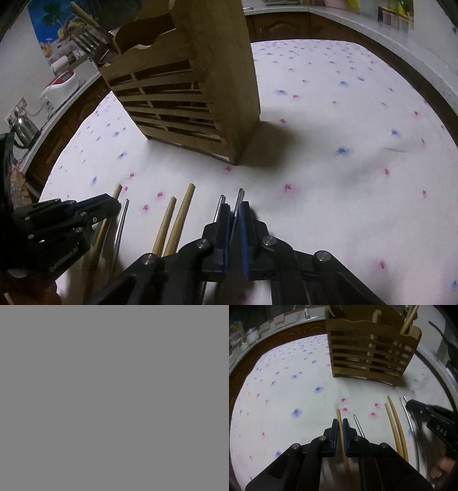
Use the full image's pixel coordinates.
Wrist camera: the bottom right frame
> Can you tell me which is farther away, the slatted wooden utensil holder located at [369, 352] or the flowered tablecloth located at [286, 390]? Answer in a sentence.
Out of the slatted wooden utensil holder located at [369, 352] and the flowered tablecloth located at [286, 390], the one further from the camera is the flowered tablecloth.
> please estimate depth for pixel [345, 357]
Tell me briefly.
The camera is separated from pixel [345, 357] by 141 mm.
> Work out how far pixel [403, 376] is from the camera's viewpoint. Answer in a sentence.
As far as I can tell, pixel [403, 376] is 185 mm from the camera.
